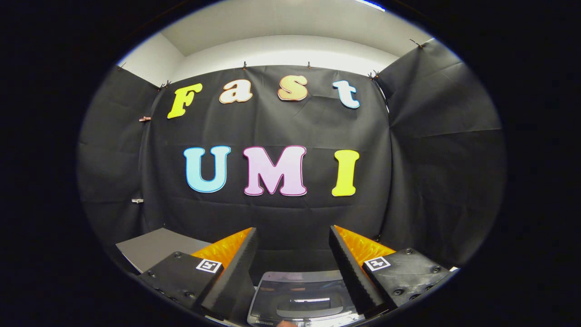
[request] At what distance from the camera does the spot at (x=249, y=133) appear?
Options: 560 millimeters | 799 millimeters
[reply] 799 millimeters
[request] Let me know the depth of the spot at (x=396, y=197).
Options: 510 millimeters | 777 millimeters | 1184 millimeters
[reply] 777 millimeters
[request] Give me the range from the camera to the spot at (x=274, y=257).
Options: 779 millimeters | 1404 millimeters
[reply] 779 millimeters
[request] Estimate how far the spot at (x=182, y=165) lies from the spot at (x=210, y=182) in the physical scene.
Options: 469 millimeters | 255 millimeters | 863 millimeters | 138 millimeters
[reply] 255 millimeters
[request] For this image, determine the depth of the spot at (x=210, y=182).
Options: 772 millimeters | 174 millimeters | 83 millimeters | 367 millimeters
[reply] 772 millimeters
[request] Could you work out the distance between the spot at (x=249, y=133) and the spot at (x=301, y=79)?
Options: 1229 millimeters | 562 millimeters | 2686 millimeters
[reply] 562 millimeters
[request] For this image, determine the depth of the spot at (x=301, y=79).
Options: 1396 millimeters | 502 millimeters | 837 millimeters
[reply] 837 millimeters
